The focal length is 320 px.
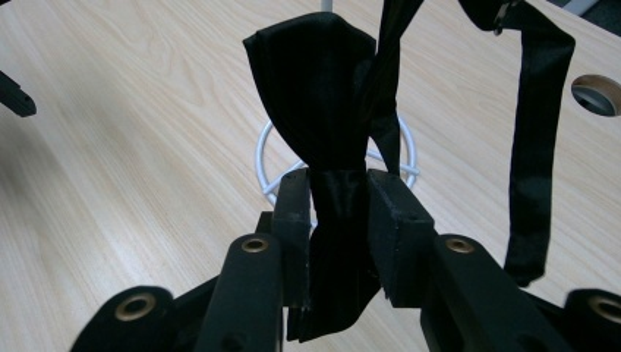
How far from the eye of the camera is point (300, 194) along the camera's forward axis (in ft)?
0.29

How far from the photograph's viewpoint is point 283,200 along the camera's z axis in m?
0.09

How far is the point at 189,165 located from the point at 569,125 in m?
0.34

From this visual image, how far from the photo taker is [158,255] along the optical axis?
244 mm

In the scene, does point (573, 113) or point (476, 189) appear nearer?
point (476, 189)

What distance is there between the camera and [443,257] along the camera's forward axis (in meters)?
0.07

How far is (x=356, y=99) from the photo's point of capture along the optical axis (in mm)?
97

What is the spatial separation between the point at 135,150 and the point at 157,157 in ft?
0.08

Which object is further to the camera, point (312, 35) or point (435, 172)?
point (435, 172)

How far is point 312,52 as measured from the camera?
0.305 ft

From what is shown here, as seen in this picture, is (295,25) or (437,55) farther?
(437,55)

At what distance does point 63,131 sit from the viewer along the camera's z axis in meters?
0.30

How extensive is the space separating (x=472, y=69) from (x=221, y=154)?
253mm

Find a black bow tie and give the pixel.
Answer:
[322,123]

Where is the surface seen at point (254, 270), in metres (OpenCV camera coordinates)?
(-0.011, 0.019, 0.062)

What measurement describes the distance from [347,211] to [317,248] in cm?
1.5

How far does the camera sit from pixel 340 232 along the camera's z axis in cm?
9.6

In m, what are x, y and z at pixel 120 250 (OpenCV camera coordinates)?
(-0.148, 0.058, 0.247)
